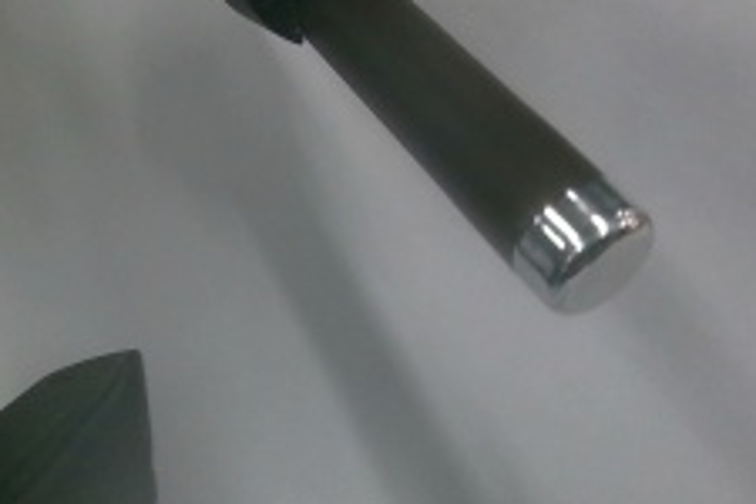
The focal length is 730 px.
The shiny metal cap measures 1.7 cm across.
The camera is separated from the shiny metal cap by 9.7 cm.
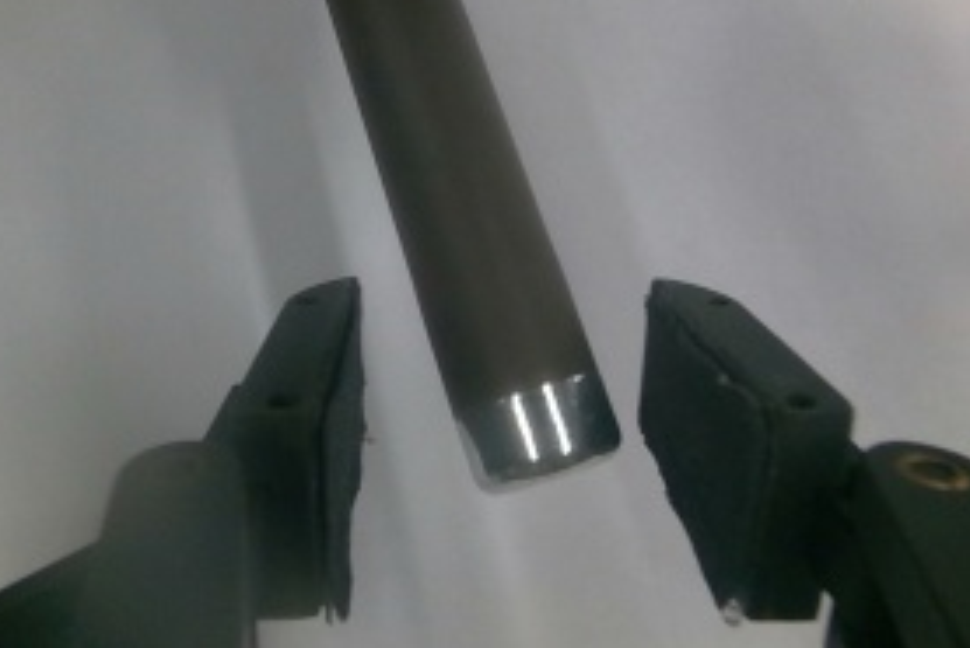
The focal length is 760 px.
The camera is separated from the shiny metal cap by 8.7 cm.
